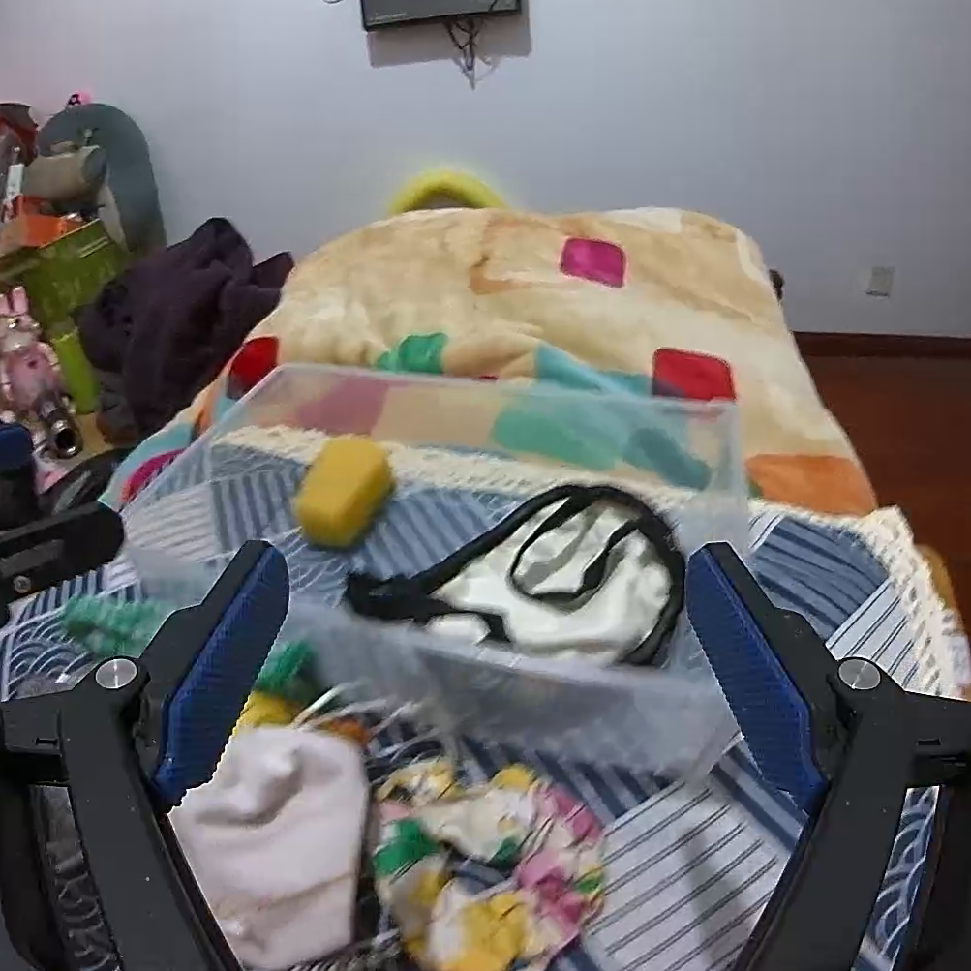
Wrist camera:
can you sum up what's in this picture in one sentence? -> a gripper is held over a bed with a clear plastic bin holding a yellow block and a black-trimmed white item, with some cloth items in front of it and a colourful blanket behind.
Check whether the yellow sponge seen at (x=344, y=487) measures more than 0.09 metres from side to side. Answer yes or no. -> no
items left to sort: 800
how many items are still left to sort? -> 800 items
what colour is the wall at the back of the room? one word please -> white
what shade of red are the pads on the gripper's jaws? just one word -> blue
